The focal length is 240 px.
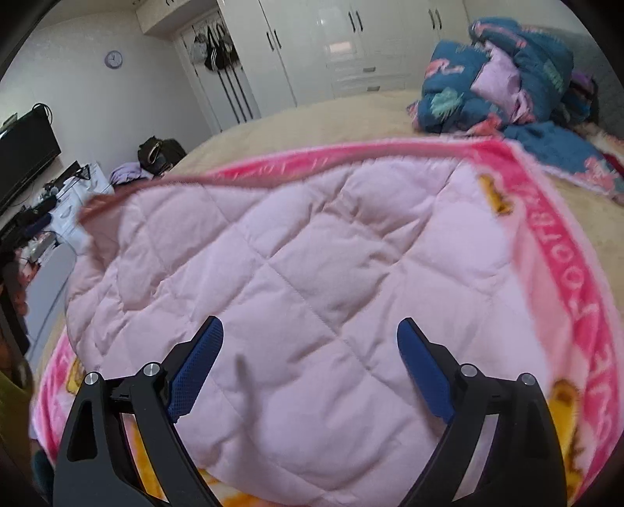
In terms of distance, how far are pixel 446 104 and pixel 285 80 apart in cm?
209.5

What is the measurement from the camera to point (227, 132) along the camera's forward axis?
4.432 ft

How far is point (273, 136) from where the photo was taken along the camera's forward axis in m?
0.891

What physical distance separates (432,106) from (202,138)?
3175 millimetres

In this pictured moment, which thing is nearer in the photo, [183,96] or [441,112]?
[441,112]

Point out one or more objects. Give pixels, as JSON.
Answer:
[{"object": "blanket", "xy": [577, 242]}]

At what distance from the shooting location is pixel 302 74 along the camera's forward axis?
6.170 feet

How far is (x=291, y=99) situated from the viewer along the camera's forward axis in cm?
208.9

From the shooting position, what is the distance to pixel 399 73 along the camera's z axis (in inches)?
68.21

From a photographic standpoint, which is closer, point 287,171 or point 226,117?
point 287,171

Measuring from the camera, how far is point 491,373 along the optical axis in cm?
11.3

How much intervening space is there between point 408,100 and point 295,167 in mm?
875

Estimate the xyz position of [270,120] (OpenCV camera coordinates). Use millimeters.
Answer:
(-226, -767, 1195)

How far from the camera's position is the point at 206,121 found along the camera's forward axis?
281.7 centimetres

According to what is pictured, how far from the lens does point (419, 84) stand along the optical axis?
1764mm

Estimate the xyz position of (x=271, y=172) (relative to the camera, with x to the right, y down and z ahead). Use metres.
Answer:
(-0.091, -0.195, 0.537)

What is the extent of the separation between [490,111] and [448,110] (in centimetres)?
12.9

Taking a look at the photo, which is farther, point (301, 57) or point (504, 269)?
point (301, 57)
